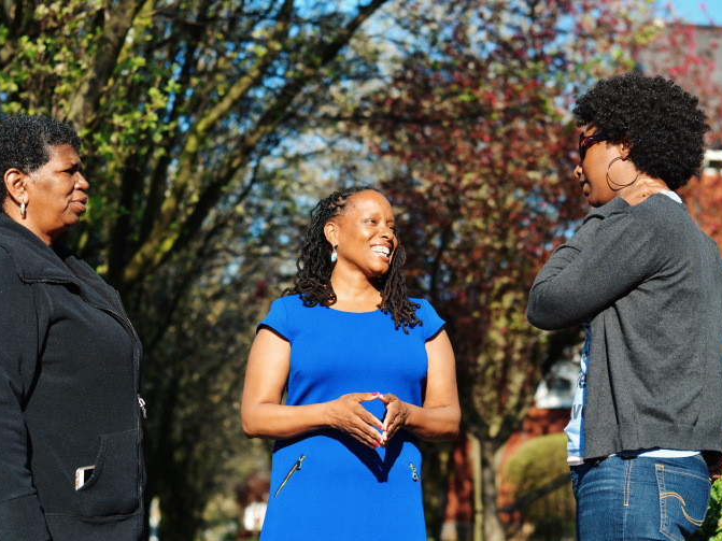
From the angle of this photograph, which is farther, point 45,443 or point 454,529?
point 454,529

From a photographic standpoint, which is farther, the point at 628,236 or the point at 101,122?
the point at 101,122

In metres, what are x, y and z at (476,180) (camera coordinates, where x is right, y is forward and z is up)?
(1.50, 10.88, 1.18)

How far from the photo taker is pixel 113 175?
831 centimetres

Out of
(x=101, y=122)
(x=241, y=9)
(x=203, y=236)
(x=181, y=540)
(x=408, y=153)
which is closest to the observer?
(x=101, y=122)

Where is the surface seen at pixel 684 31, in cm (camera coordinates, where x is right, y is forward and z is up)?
(576, 1489, 425)

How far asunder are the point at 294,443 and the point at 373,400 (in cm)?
35

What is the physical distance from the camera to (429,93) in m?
10.7

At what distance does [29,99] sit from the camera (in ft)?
23.3

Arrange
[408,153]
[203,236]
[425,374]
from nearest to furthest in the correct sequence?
[425,374] < [408,153] < [203,236]

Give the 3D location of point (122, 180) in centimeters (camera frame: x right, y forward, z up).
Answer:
(-279, 968, 105)

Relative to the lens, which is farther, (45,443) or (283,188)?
(283,188)

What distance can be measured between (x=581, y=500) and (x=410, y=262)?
8247mm

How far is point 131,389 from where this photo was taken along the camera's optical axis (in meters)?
2.93

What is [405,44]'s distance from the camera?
395 inches

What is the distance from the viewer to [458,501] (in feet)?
65.7

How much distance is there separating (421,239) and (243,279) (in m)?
5.88

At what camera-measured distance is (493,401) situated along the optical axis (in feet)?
42.3

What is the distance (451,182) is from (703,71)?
22.8ft

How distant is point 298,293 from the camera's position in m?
3.65

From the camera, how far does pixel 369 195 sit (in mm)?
3737

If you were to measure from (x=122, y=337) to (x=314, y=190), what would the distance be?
1218cm

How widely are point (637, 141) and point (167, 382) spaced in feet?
48.8
